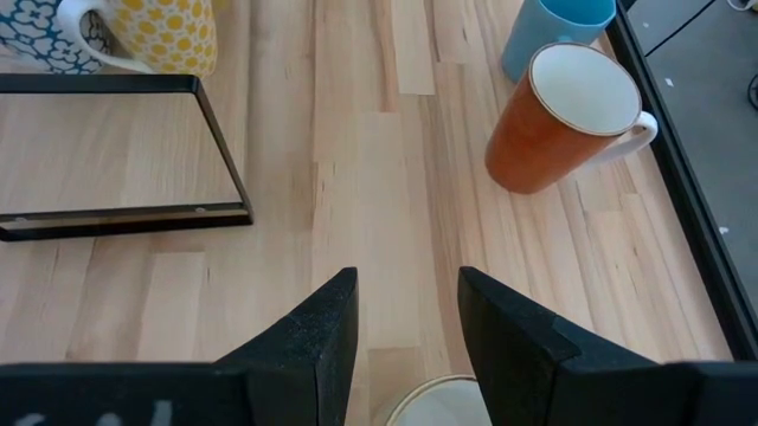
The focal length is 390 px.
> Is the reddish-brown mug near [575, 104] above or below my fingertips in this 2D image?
above
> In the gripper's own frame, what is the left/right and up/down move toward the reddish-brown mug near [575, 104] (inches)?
right by 5.6; up by 1.2
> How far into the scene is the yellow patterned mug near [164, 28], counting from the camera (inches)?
10.9
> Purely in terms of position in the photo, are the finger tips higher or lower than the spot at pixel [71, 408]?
higher
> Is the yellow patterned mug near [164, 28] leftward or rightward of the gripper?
left
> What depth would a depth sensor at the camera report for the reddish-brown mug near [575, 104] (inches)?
11.7
